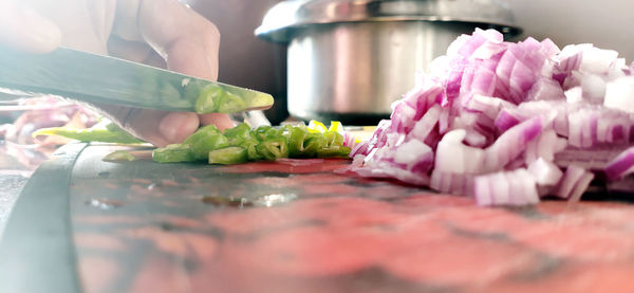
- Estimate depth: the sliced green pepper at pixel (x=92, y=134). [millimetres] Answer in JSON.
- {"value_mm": 346}
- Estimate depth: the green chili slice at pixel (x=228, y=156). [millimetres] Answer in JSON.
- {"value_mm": 283}
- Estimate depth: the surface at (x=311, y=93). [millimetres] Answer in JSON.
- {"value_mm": 476}
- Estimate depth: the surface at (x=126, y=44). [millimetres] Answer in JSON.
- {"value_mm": 396}
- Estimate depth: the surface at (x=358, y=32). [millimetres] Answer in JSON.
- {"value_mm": 454}
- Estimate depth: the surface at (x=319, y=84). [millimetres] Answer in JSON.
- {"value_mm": 471}
